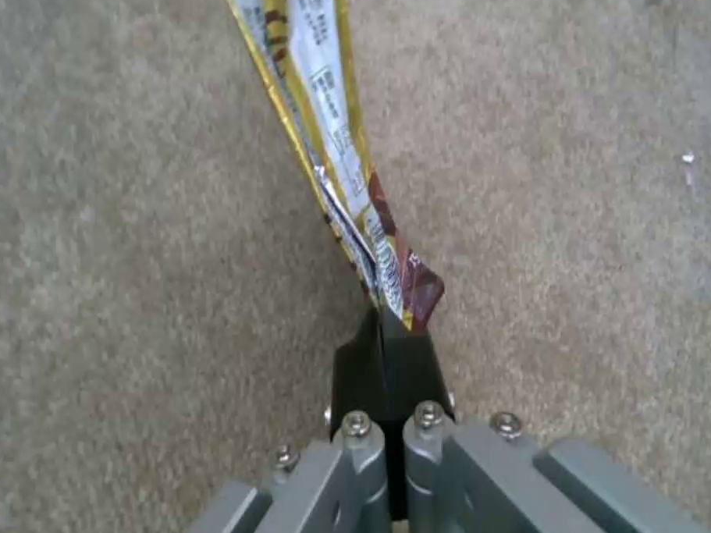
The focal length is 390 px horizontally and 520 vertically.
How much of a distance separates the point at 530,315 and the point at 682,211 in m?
0.130

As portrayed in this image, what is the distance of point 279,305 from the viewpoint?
15.8 cm

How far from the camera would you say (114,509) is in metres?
0.125

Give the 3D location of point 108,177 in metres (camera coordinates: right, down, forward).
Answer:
(-0.100, -0.027, 0.155)

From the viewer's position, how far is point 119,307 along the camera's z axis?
0.142 meters

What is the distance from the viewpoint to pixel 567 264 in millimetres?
203

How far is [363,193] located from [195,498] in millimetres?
97

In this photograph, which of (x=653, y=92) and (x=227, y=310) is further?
(x=653, y=92)

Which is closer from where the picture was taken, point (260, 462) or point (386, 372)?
point (386, 372)

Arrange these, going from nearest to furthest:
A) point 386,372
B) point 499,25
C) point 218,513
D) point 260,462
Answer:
point 218,513, point 386,372, point 260,462, point 499,25

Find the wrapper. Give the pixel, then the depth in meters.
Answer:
(318, 90), 0.103 meters

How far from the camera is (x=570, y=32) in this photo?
0.854 feet

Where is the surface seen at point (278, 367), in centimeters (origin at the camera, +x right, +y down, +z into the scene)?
(-3.0, 3.0, 15.1)

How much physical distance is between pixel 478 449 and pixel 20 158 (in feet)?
0.590

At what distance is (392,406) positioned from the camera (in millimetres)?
92

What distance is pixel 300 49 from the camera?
0.098 meters

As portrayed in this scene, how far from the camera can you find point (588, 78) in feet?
0.825
